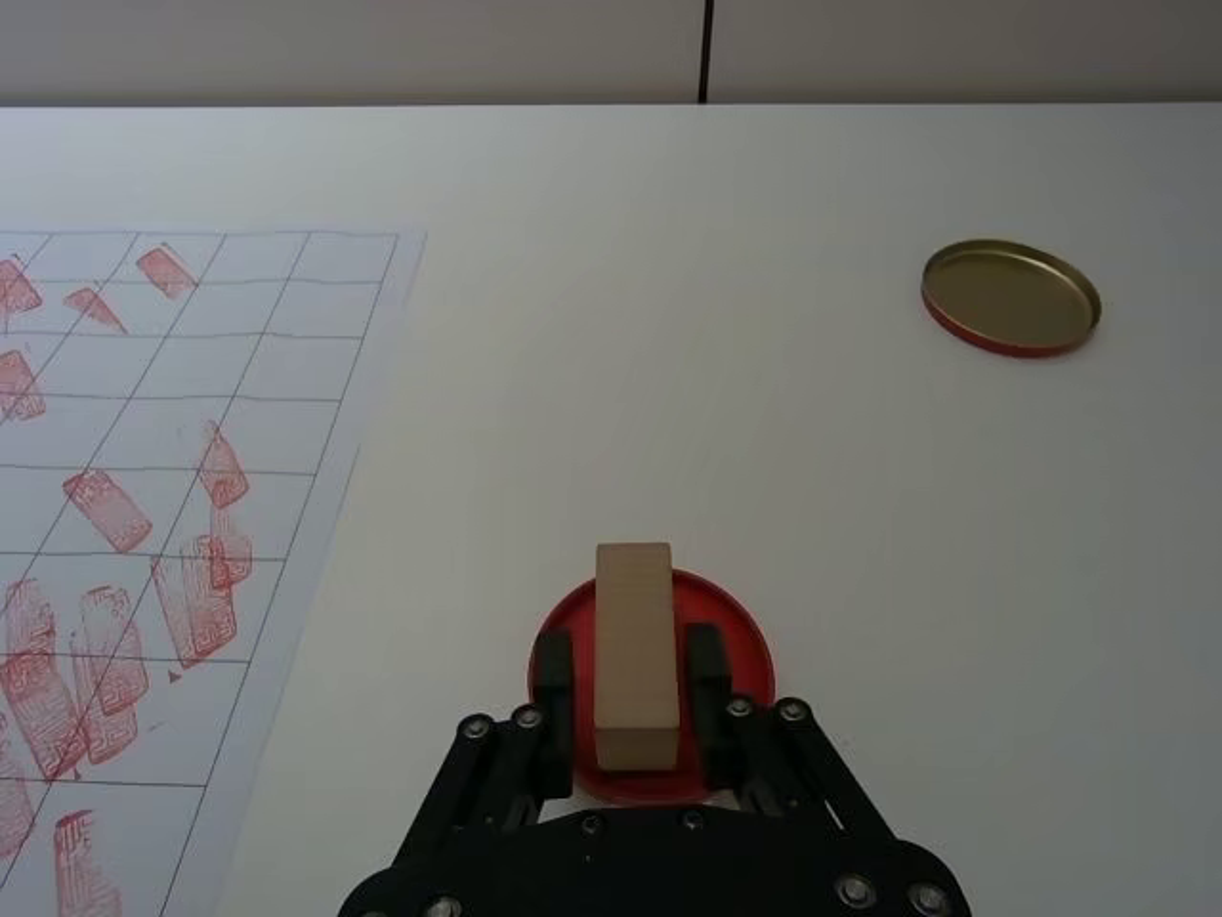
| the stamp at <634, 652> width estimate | 1.7cm |
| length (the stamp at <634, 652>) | 5.0cm |
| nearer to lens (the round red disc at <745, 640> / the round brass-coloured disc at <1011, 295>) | the round red disc |
